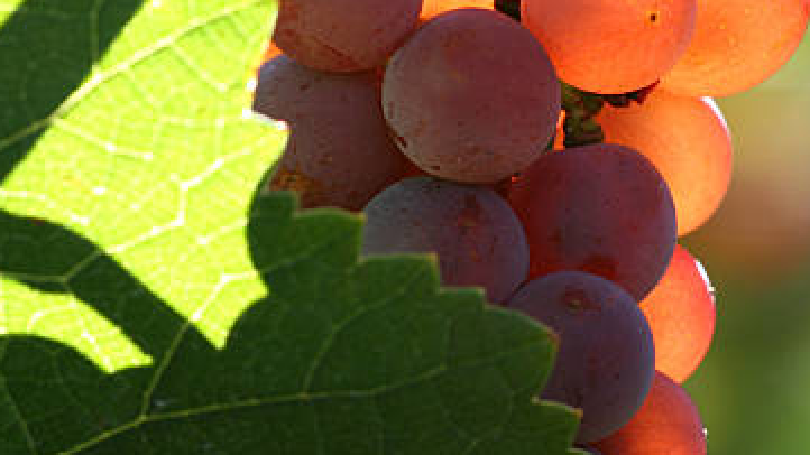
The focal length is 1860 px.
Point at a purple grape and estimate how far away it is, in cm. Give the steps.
Position in the image: (472, 97)
Edge pixels: (389, 63), (553, 131)
Span in pixels = √((553 − 389)² + (131 − 63)²) = 178 px
Real span ≈ 1.4 cm
Depth = focal length × real span ÷ span in pixels = 1860 × 1.4 ÷ 178 = 14.6 cm
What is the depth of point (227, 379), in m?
0.129
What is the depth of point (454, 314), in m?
0.129
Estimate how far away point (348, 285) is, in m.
0.128
